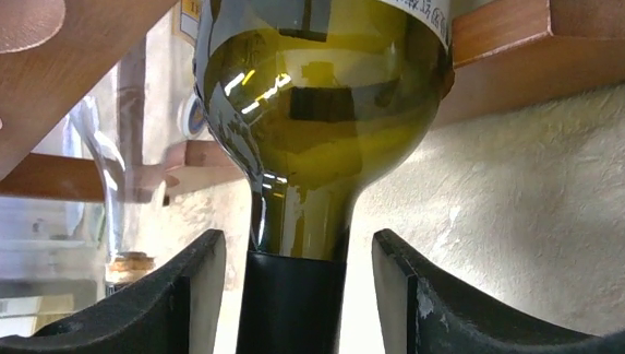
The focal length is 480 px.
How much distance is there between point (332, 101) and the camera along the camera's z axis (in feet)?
0.356

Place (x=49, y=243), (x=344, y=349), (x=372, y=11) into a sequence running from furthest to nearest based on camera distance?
(x=49, y=243) > (x=344, y=349) > (x=372, y=11)

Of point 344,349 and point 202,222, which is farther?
point 202,222

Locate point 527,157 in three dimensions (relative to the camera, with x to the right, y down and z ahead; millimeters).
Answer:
(69, -6, 152)

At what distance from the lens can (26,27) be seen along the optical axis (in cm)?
10.7

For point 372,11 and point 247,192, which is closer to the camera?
point 372,11

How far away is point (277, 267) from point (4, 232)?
41.3 cm

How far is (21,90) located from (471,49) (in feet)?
0.409

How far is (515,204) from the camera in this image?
0.504 ft

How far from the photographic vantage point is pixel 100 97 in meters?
0.285

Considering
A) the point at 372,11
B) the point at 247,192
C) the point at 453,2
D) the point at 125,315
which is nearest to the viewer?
the point at 125,315

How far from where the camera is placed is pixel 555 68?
4.91 inches

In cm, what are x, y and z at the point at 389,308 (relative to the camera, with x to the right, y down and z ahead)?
(2.0, 3.4, 12.1)

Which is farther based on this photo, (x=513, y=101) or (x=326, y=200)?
(x=513, y=101)

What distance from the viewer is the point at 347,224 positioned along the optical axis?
0.125m

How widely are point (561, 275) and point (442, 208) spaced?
0.154 feet

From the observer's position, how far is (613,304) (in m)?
0.129

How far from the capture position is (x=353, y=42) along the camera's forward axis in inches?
4.23

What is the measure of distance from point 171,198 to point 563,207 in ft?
0.941

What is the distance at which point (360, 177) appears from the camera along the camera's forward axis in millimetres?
120

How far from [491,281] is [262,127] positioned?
9.6cm

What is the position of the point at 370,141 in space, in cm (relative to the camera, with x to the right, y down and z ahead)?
(1.4, -0.8, 11.4)

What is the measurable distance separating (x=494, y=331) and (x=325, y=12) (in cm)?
7.4
